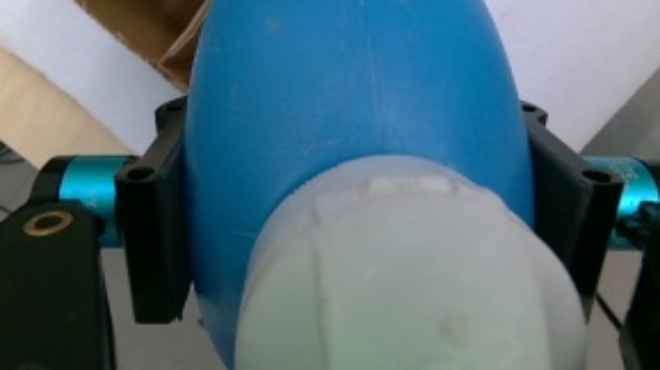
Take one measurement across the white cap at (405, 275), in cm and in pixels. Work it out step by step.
True size ~ 3.8 cm
Edges: (250, 275), (567, 275)
Size in pixels = 567 - 250 = 317 px
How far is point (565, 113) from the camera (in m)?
0.421
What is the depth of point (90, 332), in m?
0.053
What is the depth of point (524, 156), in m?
0.089
